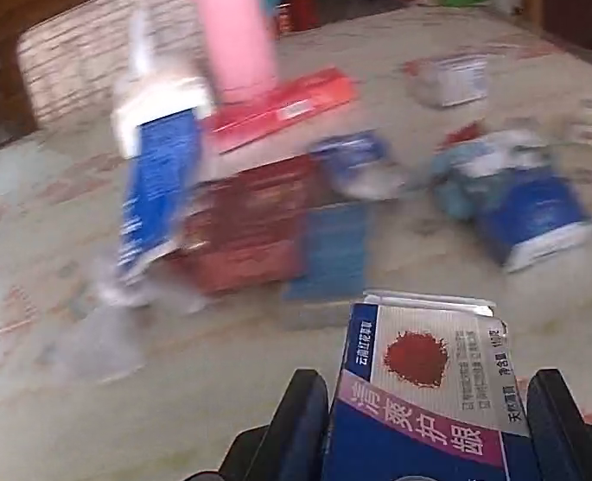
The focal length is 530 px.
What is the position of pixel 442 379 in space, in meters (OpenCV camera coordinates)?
(0.032, 0.031, 0.113)

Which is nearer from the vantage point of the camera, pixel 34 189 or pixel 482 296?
pixel 482 296

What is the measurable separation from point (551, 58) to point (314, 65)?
26.7 cm

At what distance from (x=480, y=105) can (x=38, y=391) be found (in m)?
0.403

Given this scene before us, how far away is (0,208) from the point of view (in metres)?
0.538

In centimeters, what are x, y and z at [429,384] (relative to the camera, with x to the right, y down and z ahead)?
(2.9, 3.2, 11.3)

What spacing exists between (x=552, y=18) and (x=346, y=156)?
5.392 feet

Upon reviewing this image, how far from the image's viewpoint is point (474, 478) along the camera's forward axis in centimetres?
8.7

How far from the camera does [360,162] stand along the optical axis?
0.316 meters

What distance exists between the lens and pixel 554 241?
0.833ft

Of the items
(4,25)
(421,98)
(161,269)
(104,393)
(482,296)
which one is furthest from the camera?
(4,25)

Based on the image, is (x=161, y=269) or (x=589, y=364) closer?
(x=589, y=364)

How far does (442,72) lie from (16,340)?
1.282ft

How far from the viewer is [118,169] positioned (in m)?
0.510

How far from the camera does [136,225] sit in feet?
1.044

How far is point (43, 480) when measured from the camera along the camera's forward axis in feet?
0.799

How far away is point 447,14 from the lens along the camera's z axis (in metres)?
0.659
